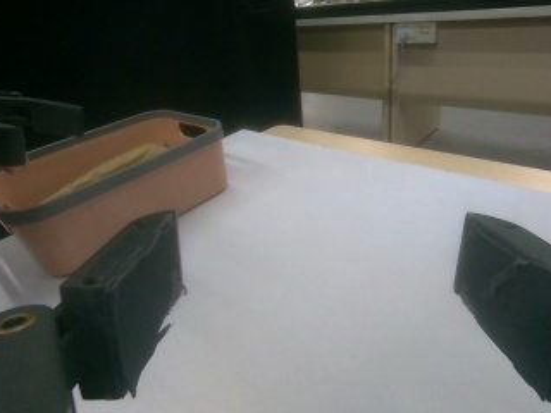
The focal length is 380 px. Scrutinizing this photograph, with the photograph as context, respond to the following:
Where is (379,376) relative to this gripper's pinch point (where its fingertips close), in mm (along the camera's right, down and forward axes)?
(60, 109, 140)

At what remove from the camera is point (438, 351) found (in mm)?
262

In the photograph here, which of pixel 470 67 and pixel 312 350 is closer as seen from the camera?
pixel 312 350

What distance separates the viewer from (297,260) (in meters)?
0.370

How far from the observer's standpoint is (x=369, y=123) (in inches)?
99.79

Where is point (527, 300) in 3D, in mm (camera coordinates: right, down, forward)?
(51, 19, 74)

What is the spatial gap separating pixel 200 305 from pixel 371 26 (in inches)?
68.63

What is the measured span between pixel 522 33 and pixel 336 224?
1452 mm

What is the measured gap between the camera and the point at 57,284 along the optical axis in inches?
15.33

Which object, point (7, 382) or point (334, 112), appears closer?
point (7, 382)

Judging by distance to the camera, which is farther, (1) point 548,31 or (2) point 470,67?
(2) point 470,67

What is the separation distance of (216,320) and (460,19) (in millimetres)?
1648

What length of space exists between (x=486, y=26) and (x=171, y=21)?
1188 millimetres

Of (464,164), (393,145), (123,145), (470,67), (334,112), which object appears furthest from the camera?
(334,112)

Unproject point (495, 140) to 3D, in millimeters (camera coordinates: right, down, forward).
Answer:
(1234, -373, 2067)

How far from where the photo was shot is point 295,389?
253 mm

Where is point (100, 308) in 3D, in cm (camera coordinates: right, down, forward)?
(-3.1, 1.8, 6.6)

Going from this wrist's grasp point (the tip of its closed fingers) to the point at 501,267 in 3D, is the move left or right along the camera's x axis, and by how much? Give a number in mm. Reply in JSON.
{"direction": "right", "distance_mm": 38}

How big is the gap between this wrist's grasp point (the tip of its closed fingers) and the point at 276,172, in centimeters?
43.7

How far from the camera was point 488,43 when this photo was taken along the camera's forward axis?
1461 mm

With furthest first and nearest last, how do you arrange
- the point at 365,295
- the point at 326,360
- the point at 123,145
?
the point at 123,145 > the point at 365,295 > the point at 326,360

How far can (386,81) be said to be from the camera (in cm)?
180.6

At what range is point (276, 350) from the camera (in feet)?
0.930

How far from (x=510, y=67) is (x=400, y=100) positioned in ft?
1.613

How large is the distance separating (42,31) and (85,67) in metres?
0.128

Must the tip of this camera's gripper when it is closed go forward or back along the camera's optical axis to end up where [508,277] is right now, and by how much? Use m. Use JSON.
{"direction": "back", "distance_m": 0.034}

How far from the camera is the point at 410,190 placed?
1.492 feet
